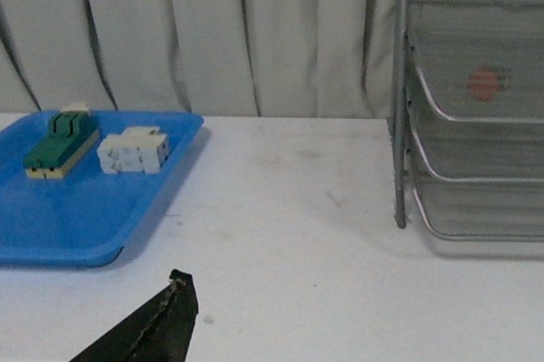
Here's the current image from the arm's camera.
What distance separates the white terminal block at pixel (135, 149) from the camera?
Answer: 61.8 centimeters.
Can you estimate how wide the white terminal block at pixel (135, 149) actually is?
Answer: 8.4 centimeters.
Using depth, how far is the green-and-cream switch block at pixel (60, 143) from the tray at pixel (16, 218)?
Answer: 11.7 centimeters.
